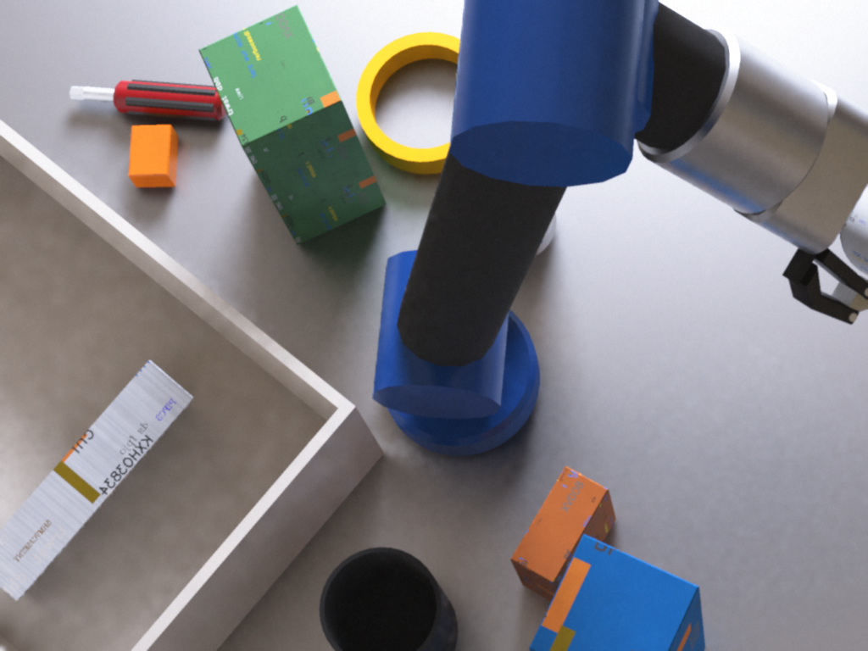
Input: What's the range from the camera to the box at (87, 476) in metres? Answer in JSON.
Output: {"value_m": 1.47}
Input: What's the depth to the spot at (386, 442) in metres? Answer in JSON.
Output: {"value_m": 1.55}
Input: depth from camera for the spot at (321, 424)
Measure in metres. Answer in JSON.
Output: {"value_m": 1.56}
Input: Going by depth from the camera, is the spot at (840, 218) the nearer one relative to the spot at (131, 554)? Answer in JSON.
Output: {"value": true}
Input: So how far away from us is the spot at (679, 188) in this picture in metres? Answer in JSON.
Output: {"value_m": 1.58}
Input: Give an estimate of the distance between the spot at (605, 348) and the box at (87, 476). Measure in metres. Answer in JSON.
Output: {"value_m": 0.35}
